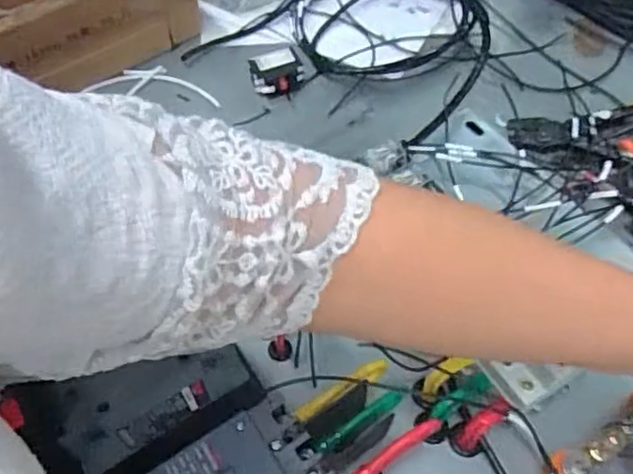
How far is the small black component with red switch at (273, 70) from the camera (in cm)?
61.3
